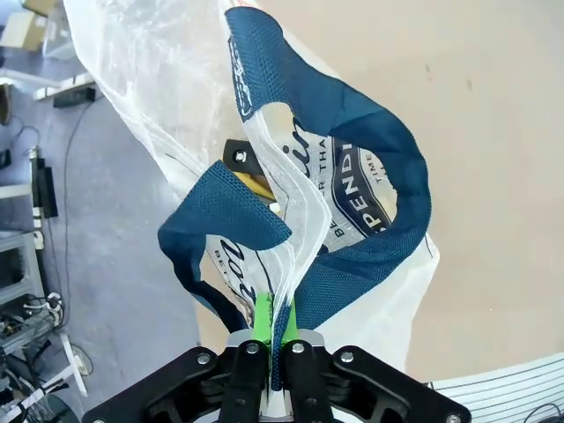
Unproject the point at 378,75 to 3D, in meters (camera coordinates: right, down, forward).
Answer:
(0.107, -0.182, 0.338)

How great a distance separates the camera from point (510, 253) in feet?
1.150

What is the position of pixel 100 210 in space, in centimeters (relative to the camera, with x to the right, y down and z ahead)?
(-91.7, -9.0, 136.4)

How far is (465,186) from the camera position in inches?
13.66

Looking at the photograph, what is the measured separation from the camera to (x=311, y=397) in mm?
77

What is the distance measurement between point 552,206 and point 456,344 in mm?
235

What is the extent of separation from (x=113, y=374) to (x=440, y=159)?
199.1 cm

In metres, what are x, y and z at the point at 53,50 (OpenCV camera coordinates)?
(-1.192, -0.903, 1.109)

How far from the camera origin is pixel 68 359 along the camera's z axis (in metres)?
1.578

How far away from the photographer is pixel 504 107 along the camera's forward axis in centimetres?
31.9

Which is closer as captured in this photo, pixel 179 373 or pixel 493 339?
pixel 179 373

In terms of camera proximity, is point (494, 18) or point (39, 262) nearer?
point (494, 18)

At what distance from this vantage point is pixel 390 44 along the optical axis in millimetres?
328

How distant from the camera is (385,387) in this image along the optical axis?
0.084m

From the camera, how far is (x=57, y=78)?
4.147ft

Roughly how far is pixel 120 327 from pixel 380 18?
173.0cm

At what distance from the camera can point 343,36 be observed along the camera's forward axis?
13.16 inches

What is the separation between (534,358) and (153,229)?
139.8cm

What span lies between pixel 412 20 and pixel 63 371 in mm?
2378

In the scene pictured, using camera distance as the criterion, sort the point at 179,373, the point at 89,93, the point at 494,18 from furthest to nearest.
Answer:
1. the point at 89,93
2. the point at 494,18
3. the point at 179,373

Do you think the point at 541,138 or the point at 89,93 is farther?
the point at 89,93

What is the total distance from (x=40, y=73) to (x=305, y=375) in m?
2.086

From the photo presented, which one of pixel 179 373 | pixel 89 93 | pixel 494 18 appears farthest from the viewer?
pixel 89 93
